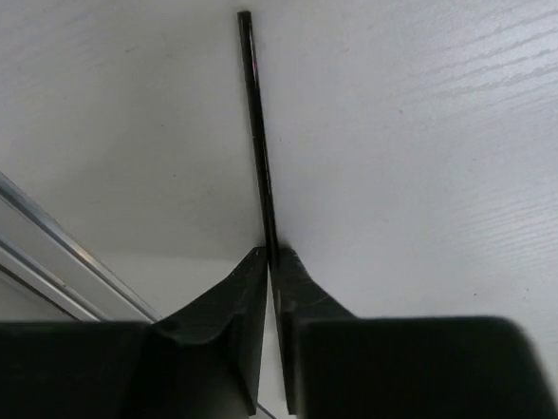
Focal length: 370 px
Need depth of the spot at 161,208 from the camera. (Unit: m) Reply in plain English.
The spot at 161,208 lies at roughly 0.135 meters from the camera.
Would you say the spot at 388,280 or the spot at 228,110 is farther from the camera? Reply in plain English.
Of the spot at 388,280 and the spot at 228,110, the one with the larger depth is the spot at 388,280.
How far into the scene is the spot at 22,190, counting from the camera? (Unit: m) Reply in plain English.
Looking through the camera, the spot at 22,190 is about 0.133 meters away.
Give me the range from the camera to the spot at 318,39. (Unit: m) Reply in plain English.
In this image, the depth of the spot at 318,39 is roughly 0.095 meters.
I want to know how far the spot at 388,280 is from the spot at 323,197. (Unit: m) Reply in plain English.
The actual distance between the spot at 388,280 and the spot at 323,197 is close to 0.053 meters.
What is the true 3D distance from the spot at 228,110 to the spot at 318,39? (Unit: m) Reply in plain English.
The vector from the spot at 228,110 to the spot at 318,39 has a length of 0.032 meters.
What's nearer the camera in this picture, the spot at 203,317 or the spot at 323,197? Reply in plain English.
Looking at the spot at 203,317 and the spot at 323,197, what sits nearer the lens is the spot at 203,317.
